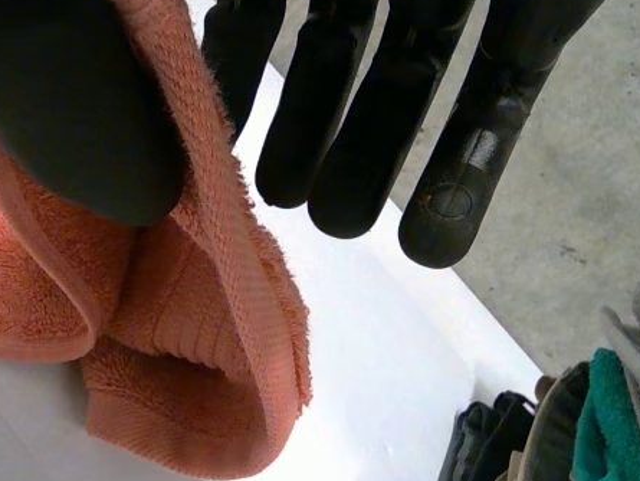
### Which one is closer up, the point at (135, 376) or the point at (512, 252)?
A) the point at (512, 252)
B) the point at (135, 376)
B) the point at (135, 376)

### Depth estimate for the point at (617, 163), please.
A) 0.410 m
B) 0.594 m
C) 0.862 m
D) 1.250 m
B) 0.594 m

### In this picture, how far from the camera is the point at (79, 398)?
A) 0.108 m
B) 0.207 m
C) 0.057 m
B) 0.207 m

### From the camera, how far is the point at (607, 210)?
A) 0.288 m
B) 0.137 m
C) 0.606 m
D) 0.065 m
C) 0.606 m

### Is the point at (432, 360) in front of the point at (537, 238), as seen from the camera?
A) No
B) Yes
B) Yes

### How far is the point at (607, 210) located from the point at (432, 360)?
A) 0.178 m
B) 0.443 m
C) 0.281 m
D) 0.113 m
C) 0.281 m

